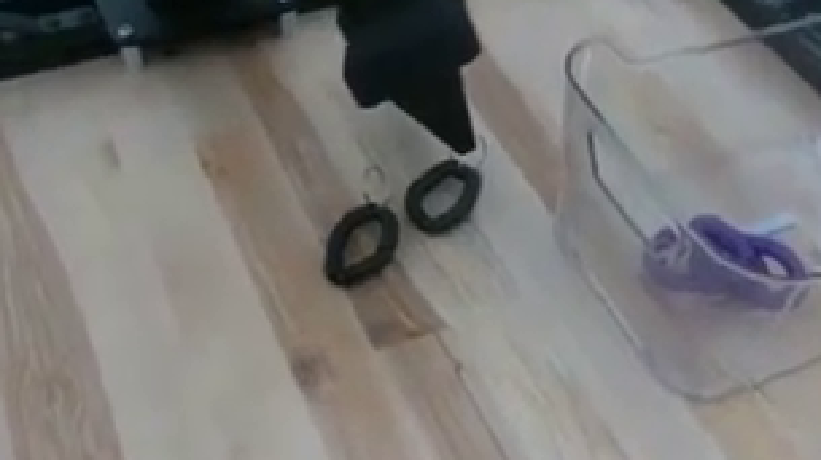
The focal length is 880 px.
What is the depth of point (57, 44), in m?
0.550
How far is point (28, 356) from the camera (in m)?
0.430
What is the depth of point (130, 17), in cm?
55.2
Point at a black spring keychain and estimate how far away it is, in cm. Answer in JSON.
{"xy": [370, 219], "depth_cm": 48.9}
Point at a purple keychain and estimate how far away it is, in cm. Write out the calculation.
Pixel: (733, 273)
Opposite edges: (649, 243), (805, 276)
Size in pixels = sqrt((805 - 649)**2 + (276 - 243)**2) = 159 px
Physical size ~ 8.3 cm
Depth = focal length * physical size / size in pixels = 880 * 8.3 / 159 = 45.9 cm
